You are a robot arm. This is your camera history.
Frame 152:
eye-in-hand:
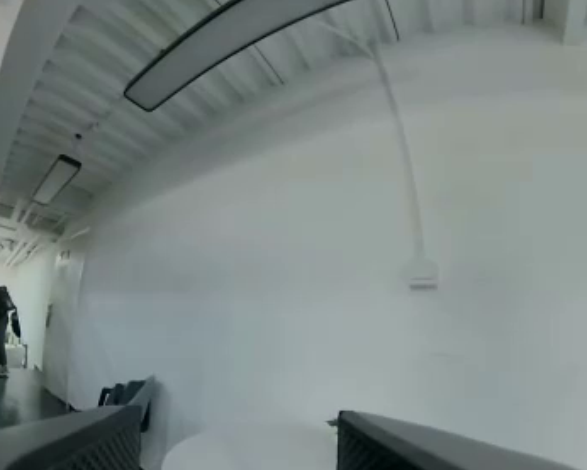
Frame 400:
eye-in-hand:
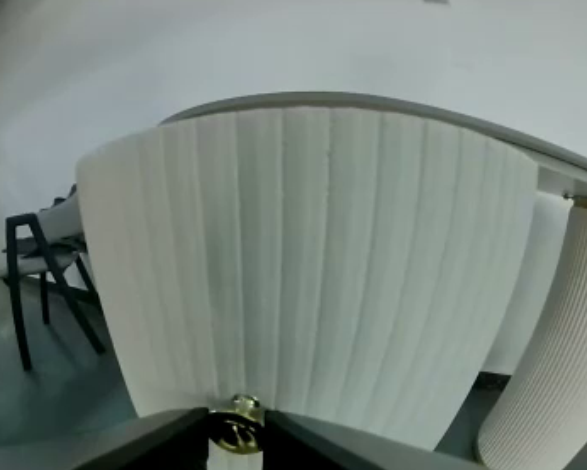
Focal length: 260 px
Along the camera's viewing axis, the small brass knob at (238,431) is 8 cm out.
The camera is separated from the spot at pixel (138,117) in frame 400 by 91 cm.
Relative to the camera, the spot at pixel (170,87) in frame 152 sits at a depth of 112 cm.
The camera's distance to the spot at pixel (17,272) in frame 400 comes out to 57 cm.
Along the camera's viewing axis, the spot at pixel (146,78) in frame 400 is 87 cm out.
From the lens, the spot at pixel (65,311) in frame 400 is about 103 cm away.
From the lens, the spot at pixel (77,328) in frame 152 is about 180 cm away.
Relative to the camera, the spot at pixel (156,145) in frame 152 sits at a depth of 196 cm.
